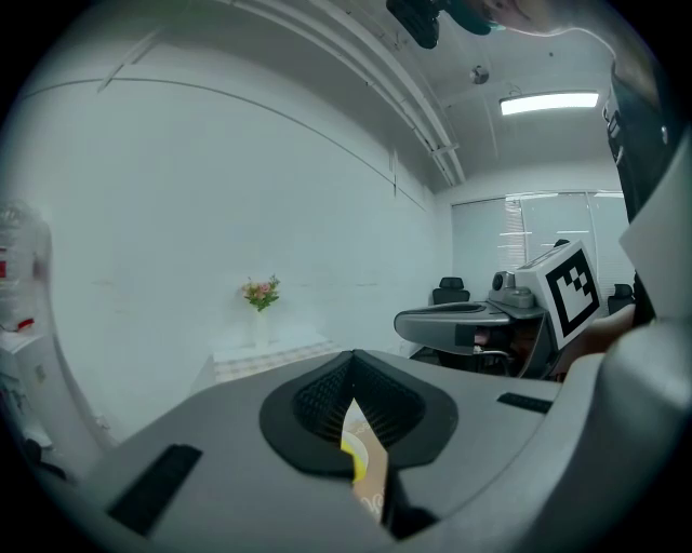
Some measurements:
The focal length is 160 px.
depth of point (458, 189): 2.0 metres
point (236, 306) distance to camera: 0.7 metres
point (451, 259) observed depth: 2.2 metres
